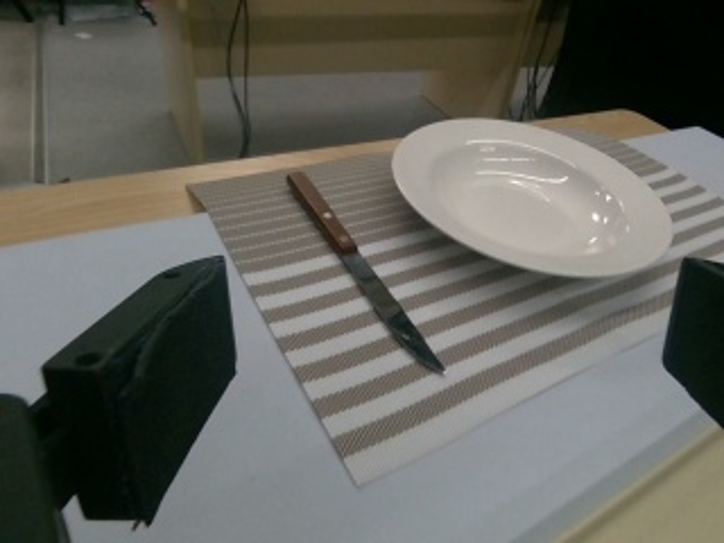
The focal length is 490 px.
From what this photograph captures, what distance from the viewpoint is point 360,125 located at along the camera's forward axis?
6.769ft

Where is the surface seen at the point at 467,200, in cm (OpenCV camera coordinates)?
(8.5, -5.7, 38.9)

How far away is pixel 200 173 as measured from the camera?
1.418ft

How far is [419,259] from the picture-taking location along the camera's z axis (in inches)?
13.34

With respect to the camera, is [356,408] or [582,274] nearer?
[356,408]

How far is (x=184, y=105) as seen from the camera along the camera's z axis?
1557mm

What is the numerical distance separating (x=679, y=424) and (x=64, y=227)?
415 millimetres

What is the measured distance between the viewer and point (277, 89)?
2245 millimetres

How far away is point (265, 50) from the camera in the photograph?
4.777 feet

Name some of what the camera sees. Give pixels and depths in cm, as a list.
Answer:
- brown handle (322, 211): 35.5 cm

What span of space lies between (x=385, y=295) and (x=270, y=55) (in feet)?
4.481

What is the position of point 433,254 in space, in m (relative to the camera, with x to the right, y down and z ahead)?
(0.051, -0.012, 0.345)

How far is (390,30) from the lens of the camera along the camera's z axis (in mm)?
1534

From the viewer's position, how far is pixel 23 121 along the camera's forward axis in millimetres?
1824

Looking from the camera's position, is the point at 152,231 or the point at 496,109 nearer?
the point at 152,231

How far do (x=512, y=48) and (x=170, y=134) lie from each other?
50.18 inches

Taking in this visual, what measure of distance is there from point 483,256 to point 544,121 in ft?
1.138

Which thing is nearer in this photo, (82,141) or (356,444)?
(356,444)
